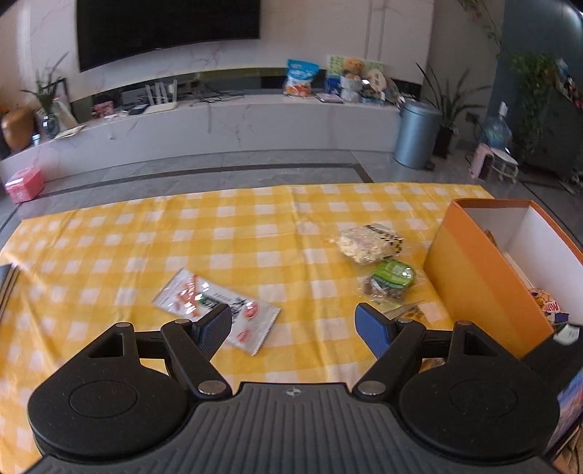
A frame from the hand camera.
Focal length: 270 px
Which sits in front relative to the camera, the spot at (295, 142) or the spot at (493, 308)? -> The spot at (493, 308).
I'd like to know which is nearer the camera: the spot at (301, 230) or the spot at (461, 287). -> The spot at (461, 287).
Distance from camera to the spot at (245, 135): does it exceed 2.5 feet? -> Yes.
For this image, determine the depth of the spot at (416, 69). -> Approx. 4.9 feet.
Find the distance between the spot at (136, 76) and the camera. -> Approx. 4.2 feet.
Estimate how far the spot at (301, 230) lies from the spot at (493, 308) in the physical scene. -> Approx. 0.9 feet.
Find the real distance, not the image one, between the spot at (136, 76) and the spot at (461, 287). -> Approx. 6.4 feet.
